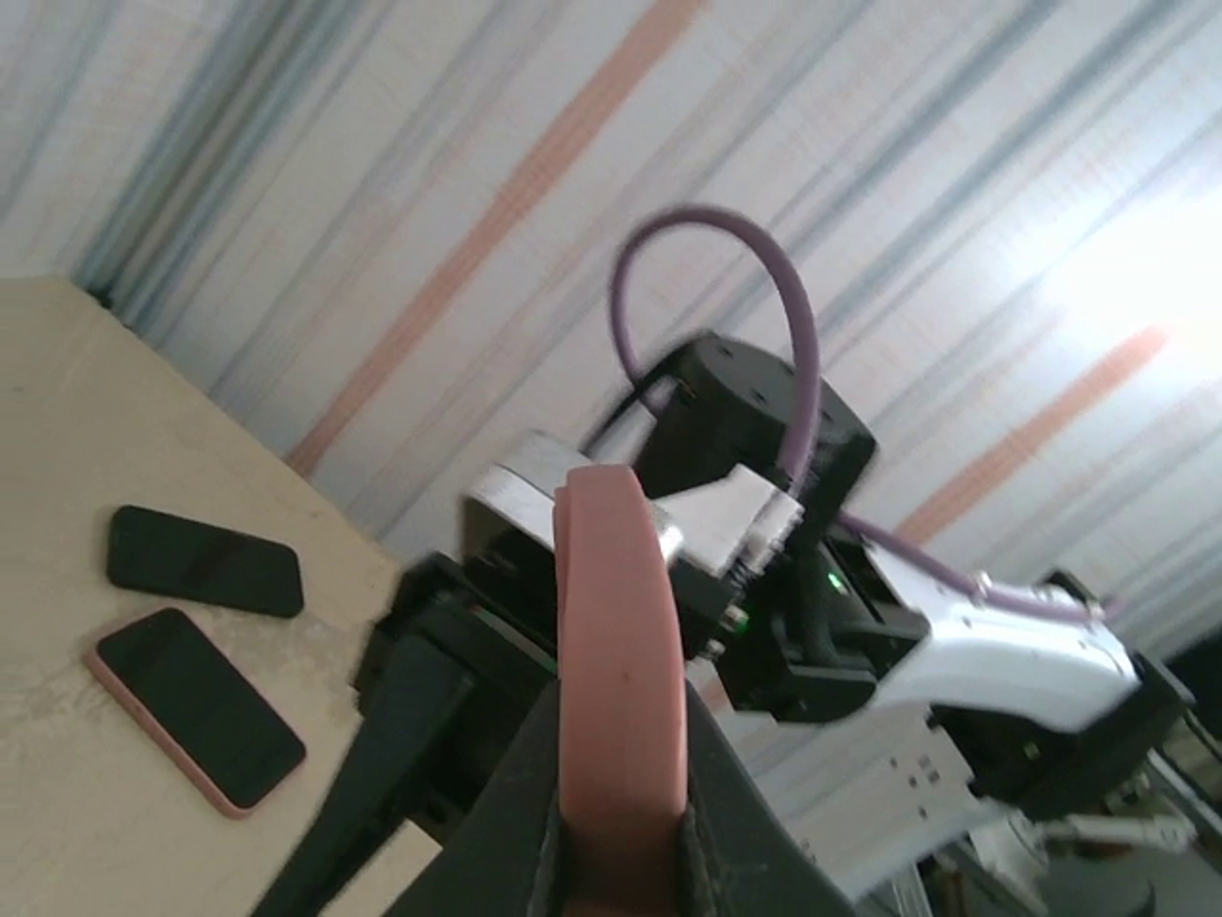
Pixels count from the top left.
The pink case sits 49.0 cm from the camera.
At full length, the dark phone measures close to 14.8 cm.
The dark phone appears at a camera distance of 57.9 cm.
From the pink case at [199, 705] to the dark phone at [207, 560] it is 12.9 cm.
